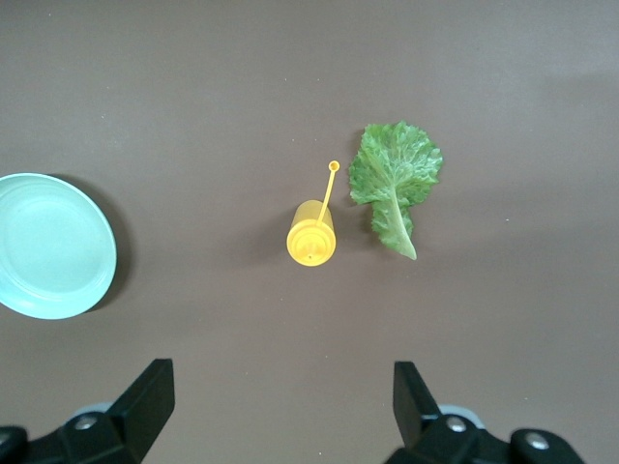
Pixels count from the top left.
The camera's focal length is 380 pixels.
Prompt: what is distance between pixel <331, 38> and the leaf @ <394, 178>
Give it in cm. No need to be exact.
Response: 19 centimetres.

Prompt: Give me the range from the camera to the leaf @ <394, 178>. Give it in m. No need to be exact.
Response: 0.47 metres.

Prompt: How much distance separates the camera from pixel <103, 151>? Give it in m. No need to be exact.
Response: 0.48 metres.

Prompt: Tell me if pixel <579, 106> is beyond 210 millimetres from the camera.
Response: Yes.

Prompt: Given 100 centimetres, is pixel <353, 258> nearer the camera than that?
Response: Yes.

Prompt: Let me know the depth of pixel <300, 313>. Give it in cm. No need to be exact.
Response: 53 centimetres.

